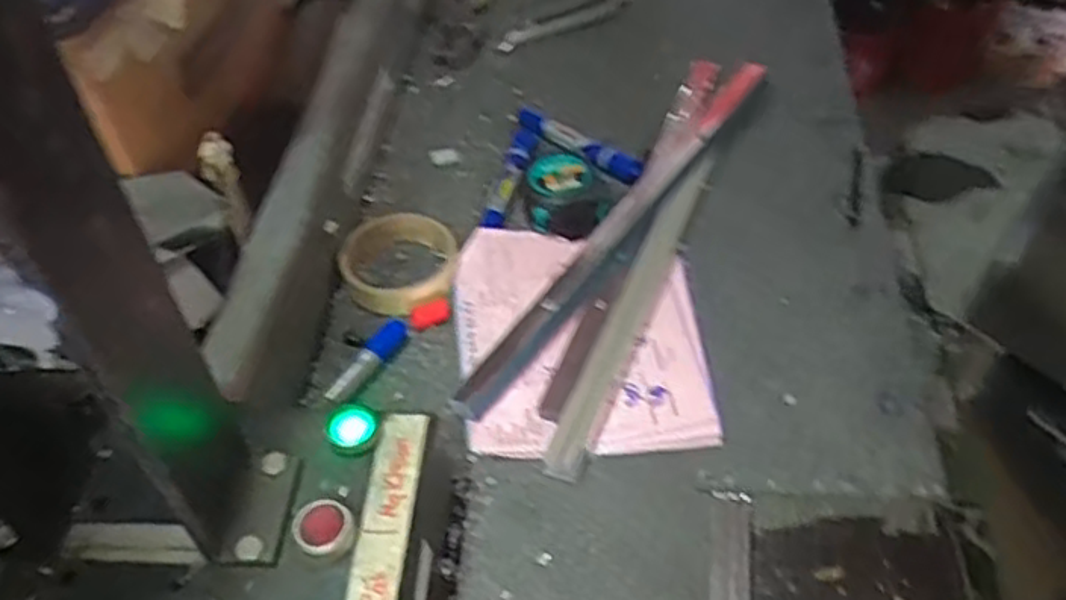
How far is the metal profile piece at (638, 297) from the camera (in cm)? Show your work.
Edges: (704, 156), (556, 479)
Physical span across the view: about 25.6 cm
Apparent span = sqrt((704 - 556)^2 + (479 - 156)^2) = 355 px
Focal length: about 890 px
Distance from the camera = focal length * physical span / apparent span = 890 * 25.6 / 355 = 64.2 cm
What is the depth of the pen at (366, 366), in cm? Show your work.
Edges: (406, 322), (328, 401)
Physical span across the view: about 7.6 cm
Apparent span = sqrt((406 - 328)^2 + (401 - 322)^2) = 111 px
Distance from the camera = focal length * physical span / apparent span = 890 * 7.6 / 111 = 60.9 cm
